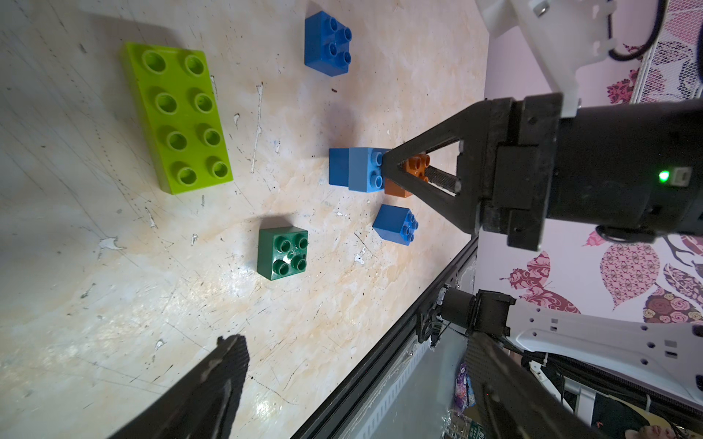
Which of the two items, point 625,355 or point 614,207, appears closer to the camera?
point 614,207

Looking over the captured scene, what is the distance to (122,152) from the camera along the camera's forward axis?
0.120 metres

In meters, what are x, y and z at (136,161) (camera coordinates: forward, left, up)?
(0.124, 0.110, 0.024)

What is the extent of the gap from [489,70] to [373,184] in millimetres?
650

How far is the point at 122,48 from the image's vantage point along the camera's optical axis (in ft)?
0.376

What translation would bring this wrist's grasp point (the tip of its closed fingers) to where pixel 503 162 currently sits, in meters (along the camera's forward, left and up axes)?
(0.020, -0.070, 0.072)

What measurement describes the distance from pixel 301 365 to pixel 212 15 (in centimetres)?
26.5

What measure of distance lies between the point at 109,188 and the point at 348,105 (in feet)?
0.610

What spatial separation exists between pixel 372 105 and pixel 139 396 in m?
0.282

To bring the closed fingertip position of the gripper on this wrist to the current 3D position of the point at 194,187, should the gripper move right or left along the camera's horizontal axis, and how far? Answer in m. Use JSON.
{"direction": "left", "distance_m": 0.083}

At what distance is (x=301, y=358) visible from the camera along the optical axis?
0.771ft

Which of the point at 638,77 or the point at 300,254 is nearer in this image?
the point at 300,254

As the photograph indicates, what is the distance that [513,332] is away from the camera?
36.1 centimetres

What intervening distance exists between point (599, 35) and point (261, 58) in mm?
189

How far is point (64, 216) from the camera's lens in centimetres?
10.8

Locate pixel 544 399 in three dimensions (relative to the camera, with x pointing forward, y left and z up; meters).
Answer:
(0.063, -0.049, -0.046)

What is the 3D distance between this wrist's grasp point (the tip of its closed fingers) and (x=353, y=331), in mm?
221

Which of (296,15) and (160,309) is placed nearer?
(160,309)

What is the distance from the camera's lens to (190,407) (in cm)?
6.6

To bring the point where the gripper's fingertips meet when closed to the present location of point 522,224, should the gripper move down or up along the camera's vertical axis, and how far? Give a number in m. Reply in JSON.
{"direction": "up", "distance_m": 0.045}

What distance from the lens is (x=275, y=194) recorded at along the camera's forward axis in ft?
0.621

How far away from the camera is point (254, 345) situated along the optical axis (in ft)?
0.632

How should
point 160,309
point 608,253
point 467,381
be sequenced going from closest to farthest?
point 160,309, point 608,253, point 467,381

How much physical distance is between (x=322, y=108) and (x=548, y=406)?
0.704 feet

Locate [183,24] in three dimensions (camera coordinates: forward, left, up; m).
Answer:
(0.131, 0.092, 0.094)

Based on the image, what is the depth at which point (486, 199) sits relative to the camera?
13.3cm

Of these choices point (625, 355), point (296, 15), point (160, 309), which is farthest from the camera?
point (625, 355)
